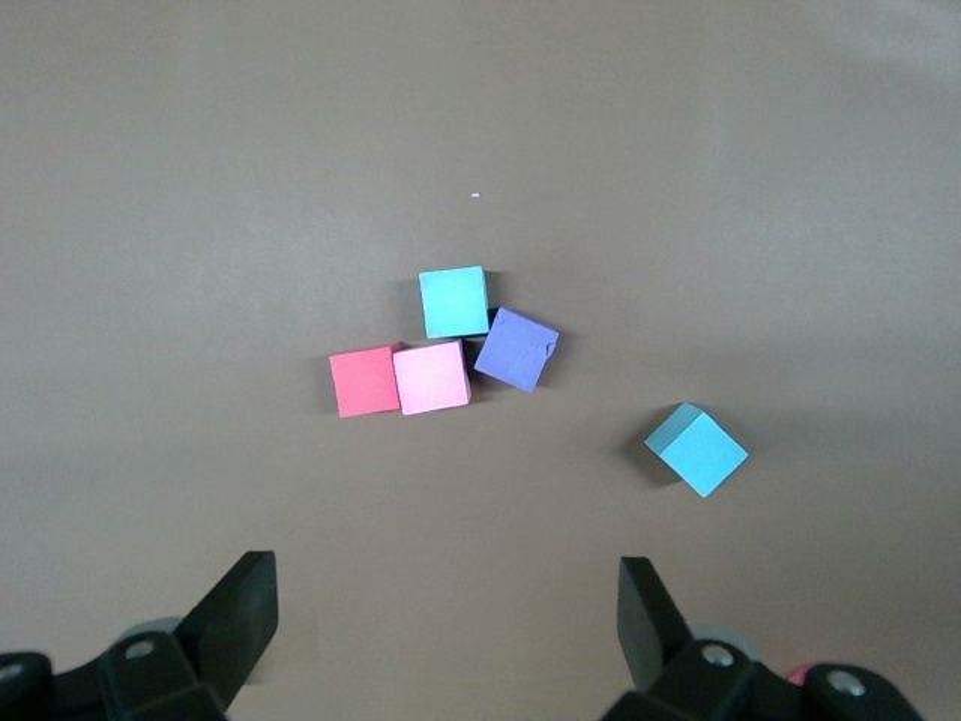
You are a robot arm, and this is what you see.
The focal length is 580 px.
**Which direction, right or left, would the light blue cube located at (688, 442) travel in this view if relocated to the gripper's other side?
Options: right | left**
left

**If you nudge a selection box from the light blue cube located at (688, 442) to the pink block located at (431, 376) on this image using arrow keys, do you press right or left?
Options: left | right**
left

